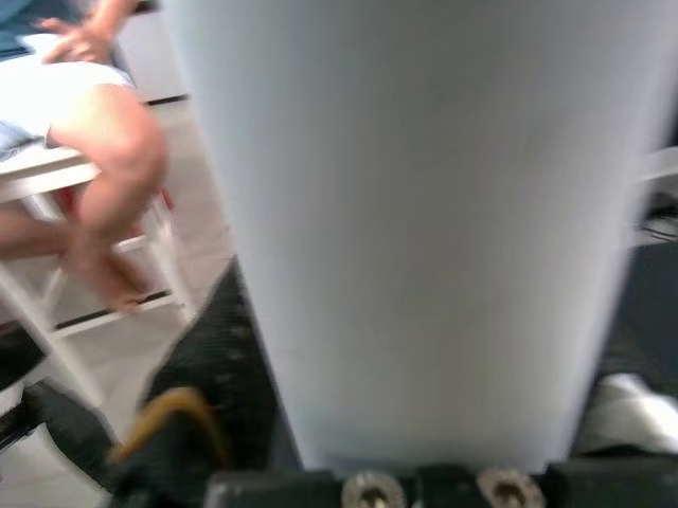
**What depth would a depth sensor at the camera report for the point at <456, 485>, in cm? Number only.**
6

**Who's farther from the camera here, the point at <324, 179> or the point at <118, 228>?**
point at <118, 228>

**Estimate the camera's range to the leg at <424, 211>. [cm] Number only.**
5

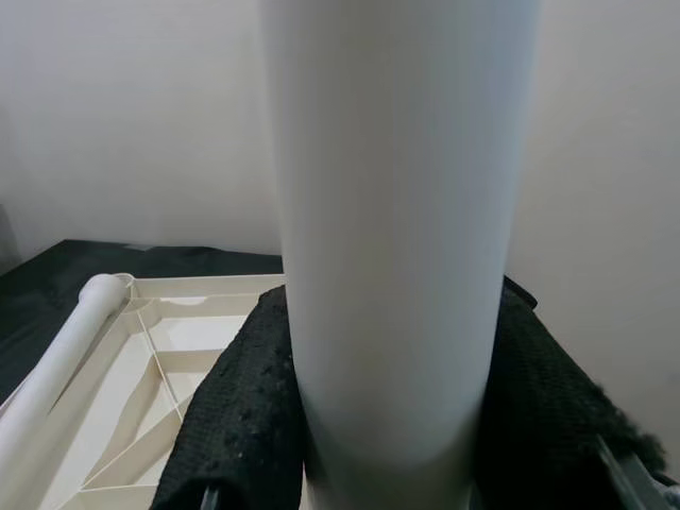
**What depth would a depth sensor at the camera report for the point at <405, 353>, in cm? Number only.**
5

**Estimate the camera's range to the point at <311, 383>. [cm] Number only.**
6

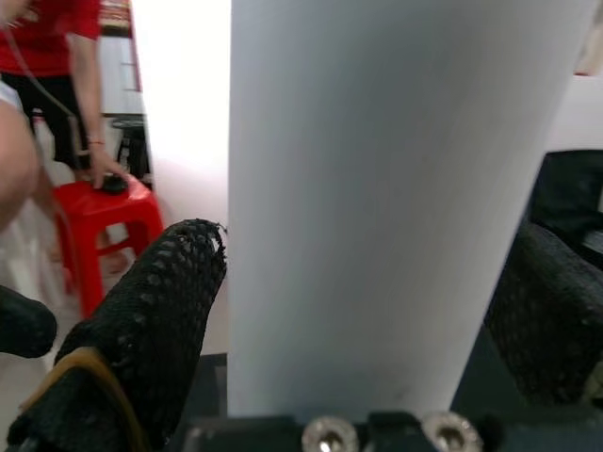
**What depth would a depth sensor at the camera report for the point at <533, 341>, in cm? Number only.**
7

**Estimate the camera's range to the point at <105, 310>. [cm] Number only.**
6

